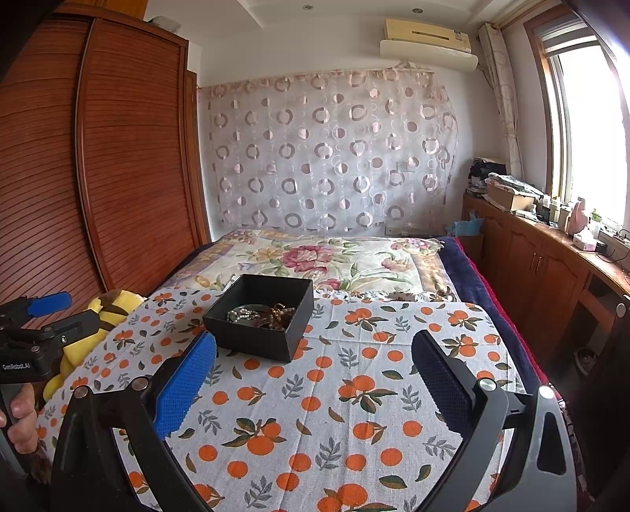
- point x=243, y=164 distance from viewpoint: 80.7 inches
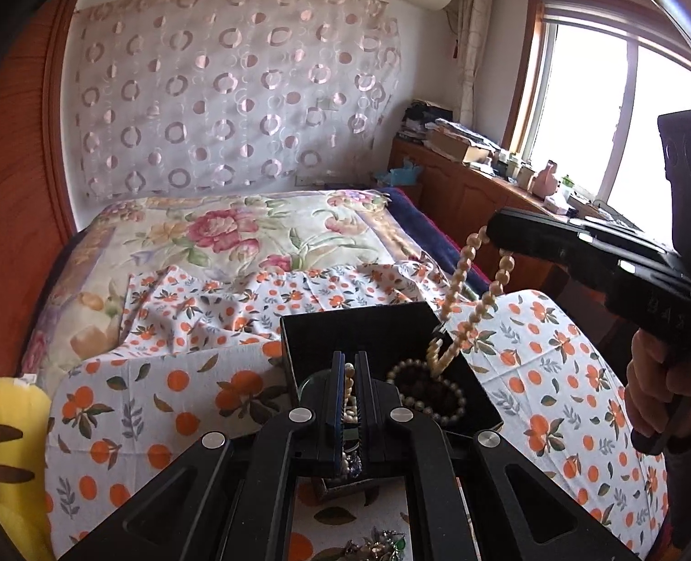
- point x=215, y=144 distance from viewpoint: 60.5 inches
